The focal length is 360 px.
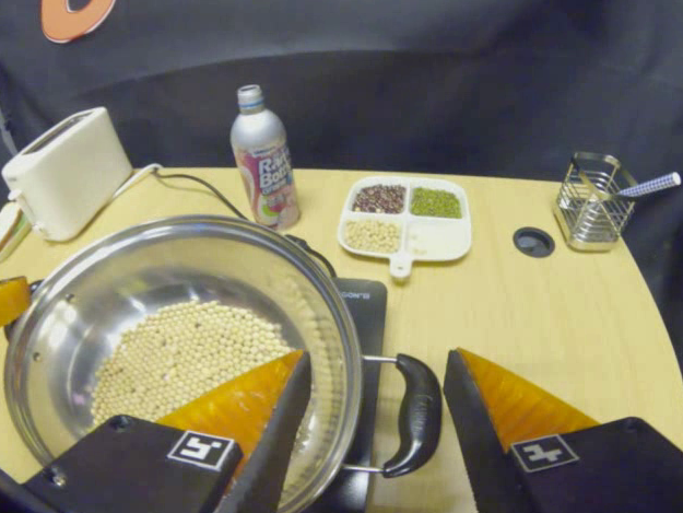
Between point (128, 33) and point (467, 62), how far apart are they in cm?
63.2

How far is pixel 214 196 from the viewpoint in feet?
1.707

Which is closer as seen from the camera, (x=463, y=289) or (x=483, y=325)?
(x=483, y=325)

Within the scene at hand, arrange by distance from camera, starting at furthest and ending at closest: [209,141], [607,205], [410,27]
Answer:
[209,141] → [410,27] → [607,205]

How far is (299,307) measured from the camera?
0.737ft

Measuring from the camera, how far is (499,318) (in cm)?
30.8

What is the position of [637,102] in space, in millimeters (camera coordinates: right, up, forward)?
(518, 297, 400)

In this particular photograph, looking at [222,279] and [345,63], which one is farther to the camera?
[345,63]

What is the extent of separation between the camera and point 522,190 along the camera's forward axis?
0.444m

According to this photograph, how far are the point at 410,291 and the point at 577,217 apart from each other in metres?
0.212

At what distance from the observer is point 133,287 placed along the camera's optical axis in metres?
0.263

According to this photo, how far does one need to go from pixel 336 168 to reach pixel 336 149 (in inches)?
1.84

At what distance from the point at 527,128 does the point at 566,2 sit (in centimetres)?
27.1

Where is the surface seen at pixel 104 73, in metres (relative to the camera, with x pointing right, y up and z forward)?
(-0.515, 0.404, 0.516)

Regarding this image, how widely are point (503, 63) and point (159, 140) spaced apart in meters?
0.681

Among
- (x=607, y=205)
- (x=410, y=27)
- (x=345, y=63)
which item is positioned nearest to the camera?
(x=607, y=205)

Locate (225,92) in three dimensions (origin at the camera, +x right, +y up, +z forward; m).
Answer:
(-0.218, 0.326, 0.552)

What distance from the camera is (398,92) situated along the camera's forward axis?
1.689ft

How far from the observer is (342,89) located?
0.527 m

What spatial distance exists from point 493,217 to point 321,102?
360mm

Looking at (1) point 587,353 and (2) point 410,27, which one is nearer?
(1) point 587,353

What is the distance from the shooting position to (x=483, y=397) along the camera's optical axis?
106mm

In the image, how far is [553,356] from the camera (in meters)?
0.268
